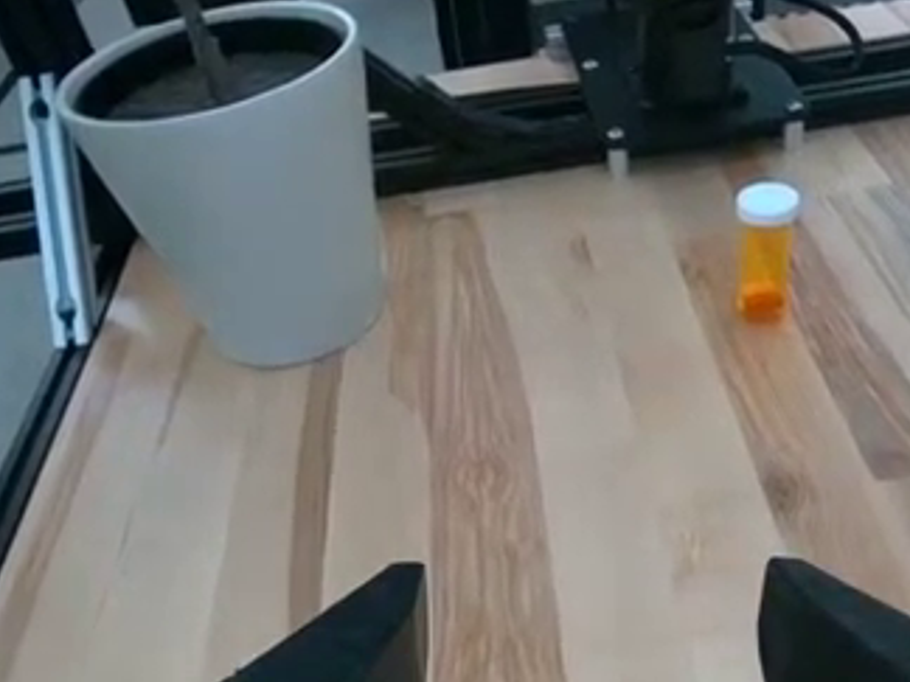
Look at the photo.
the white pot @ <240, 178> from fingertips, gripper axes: left: 13 cm, up: 3 cm and forward: 30 cm
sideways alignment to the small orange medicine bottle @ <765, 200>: right: 11 cm
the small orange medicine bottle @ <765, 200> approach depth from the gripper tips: 32 cm
